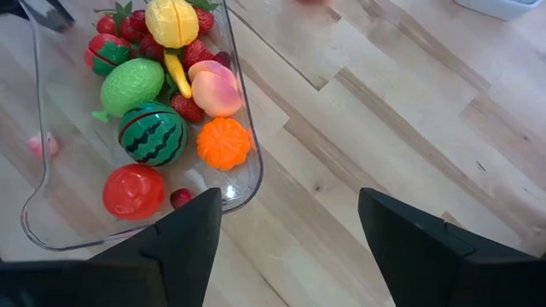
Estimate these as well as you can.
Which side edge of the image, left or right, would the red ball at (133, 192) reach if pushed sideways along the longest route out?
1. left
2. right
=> 2
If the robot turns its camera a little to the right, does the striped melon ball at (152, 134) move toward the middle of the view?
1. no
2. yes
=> 1
